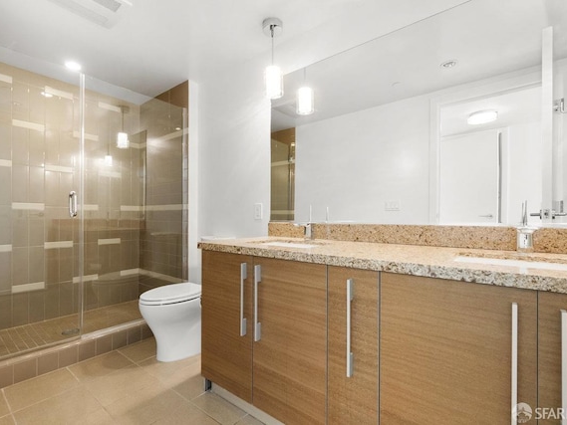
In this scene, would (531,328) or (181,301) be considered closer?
(531,328)

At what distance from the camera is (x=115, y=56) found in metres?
2.26

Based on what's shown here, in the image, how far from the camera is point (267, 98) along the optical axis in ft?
6.88

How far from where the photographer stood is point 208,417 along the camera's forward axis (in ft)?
4.69

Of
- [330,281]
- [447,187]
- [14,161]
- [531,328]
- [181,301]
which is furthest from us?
[14,161]

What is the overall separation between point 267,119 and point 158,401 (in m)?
1.88

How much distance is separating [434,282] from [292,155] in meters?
1.32

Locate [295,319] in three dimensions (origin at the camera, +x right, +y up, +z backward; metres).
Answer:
(0.05, -0.45, -1.20)

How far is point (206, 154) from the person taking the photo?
264 cm

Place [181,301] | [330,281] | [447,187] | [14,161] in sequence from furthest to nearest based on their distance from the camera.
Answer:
[14,161], [181,301], [447,187], [330,281]

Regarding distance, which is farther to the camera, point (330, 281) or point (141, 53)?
point (141, 53)

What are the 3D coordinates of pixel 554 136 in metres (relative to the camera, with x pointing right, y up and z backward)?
(1.10, 0.31, -1.20)

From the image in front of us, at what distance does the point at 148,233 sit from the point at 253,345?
200 cm

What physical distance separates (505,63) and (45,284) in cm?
348

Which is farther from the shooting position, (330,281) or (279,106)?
(279,106)

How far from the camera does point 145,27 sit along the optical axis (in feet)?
6.32

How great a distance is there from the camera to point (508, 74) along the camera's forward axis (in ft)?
4.21

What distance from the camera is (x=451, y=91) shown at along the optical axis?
4.63 feet

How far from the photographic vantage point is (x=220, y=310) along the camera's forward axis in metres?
1.49

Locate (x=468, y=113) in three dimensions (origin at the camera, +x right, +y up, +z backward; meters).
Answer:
(0.87, 0.46, -1.38)

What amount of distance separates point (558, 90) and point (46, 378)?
10.00 ft

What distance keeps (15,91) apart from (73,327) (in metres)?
1.96

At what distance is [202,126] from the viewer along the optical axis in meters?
2.67
